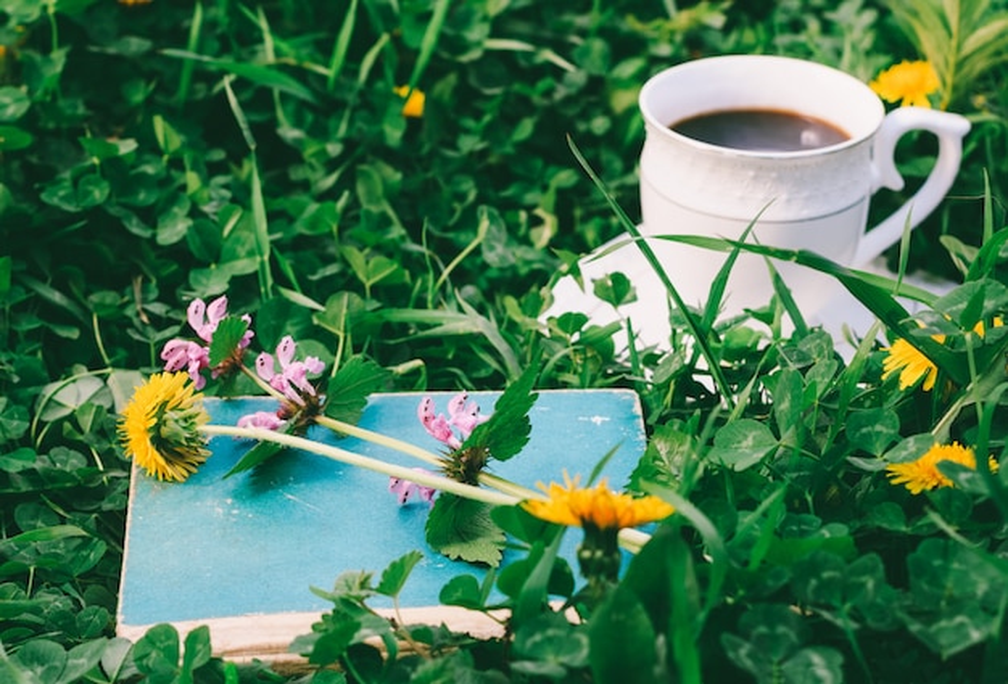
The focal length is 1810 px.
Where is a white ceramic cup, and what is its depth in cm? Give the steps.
Pixel: (775, 177)
Edges: (643, 184), (958, 161)
Size in pixels = √((958 - 643)² + (184 - 161)²) = 316 px
Real size ≈ 11.0 cm
Depth = focal length × real size / size in pixels = 1810 × 11.0 / 316 = 63.0 cm
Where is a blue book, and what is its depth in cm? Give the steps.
Pixel: (330, 520)
Edges: (123, 583), (640, 424)
Size in pixels = √((640 - 123)² + (583 - 424)²) = 541 px
Real size ≈ 15.8 cm
Depth = focal length × real size / size in pixels = 1810 × 15.8 / 541 = 52.9 cm
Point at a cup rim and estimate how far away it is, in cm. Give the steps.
Pixel: (760, 58)
Edges: (638, 97), (883, 113)
Size in pixels = √((883 - 638)² + (113 - 97)²) = 246 px
Real size ≈ 8.7 cm
Depth = focal length × real size / size in pixels = 1810 × 8.7 / 246 = 64.0 cm
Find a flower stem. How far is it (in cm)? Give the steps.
Pixel: (411, 475)
Edges: (202, 427), (649, 536)
Size in pixels = √((649 - 202)² + (536 - 427)²) = 460 px
Real size ≈ 13.0 cm
Depth = focal length × real size / size in pixels = 1810 × 13.0 / 460 = 51.2 cm
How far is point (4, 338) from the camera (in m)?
0.640
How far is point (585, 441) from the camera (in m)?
0.563
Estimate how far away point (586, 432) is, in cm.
56.7
